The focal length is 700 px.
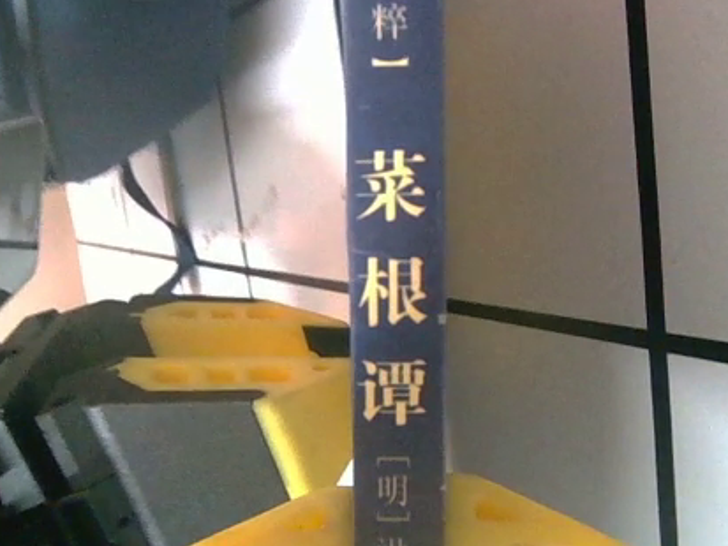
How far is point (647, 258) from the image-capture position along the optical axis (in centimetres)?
12.7

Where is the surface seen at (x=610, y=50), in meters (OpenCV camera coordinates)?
(0.045, -0.041, 0.125)

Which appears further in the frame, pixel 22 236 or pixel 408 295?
pixel 22 236

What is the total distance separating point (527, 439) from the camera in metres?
0.165

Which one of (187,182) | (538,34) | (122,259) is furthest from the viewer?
(122,259)

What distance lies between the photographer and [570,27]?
0.132 metres

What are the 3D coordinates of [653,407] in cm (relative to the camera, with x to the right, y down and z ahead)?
(5.6, 2.6, 13.2)

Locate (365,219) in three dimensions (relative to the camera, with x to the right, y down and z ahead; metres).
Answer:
(0.000, -0.005, 0.060)

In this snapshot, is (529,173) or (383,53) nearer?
(383,53)

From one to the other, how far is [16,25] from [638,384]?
0.211 meters

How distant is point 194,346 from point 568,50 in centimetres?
12.5

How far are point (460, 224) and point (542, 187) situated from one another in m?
0.029

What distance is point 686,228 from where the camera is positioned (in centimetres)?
11.9

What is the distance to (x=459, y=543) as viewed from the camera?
0.237ft

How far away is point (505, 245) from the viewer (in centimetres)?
15.9

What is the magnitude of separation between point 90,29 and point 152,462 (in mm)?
137

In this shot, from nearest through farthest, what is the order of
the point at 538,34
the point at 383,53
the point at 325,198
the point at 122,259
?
1. the point at 383,53
2. the point at 538,34
3. the point at 325,198
4. the point at 122,259

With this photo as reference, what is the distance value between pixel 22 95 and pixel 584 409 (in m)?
0.216

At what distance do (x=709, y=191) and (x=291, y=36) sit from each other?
0.152 metres

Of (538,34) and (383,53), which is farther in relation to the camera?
(538,34)

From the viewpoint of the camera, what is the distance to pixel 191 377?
0.166 m

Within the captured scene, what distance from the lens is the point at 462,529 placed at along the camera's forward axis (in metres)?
0.075

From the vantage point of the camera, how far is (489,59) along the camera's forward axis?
152 mm
